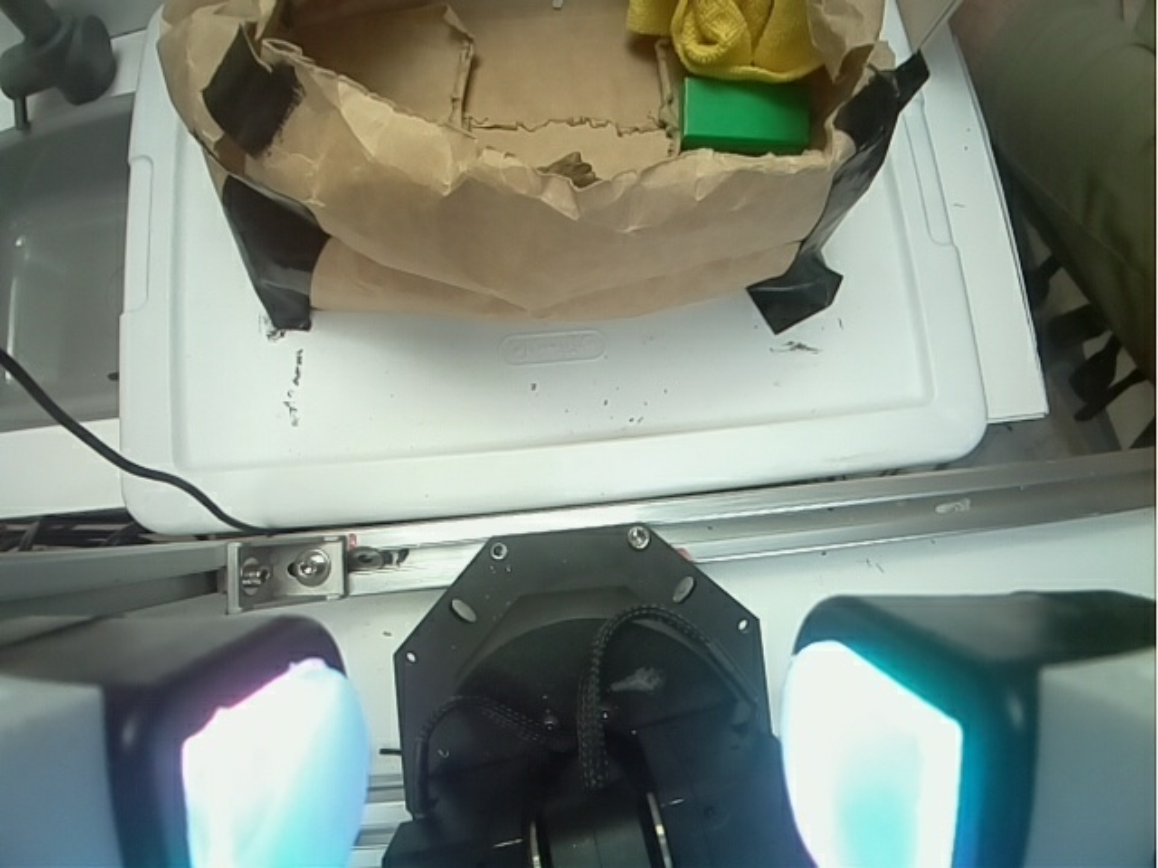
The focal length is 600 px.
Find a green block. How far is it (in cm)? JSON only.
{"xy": [730, 116], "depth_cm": 27.8}
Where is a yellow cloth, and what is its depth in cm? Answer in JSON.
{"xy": [757, 40], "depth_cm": 26.2}
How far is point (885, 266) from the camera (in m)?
0.288
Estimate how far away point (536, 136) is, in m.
0.296
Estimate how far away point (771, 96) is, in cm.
27.6
